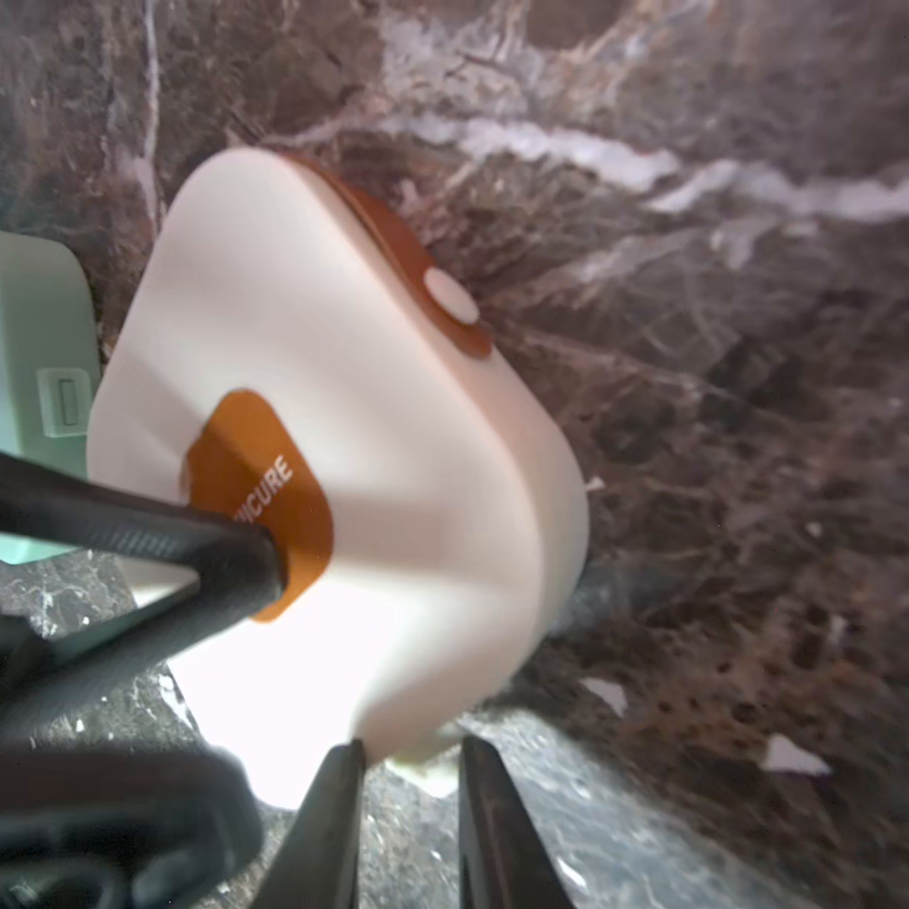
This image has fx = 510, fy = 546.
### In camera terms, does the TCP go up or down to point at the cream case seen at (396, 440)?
up

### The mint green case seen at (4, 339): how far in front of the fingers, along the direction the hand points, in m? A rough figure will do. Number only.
0.09

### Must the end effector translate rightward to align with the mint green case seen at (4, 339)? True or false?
False

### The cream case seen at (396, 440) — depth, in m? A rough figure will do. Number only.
0.08

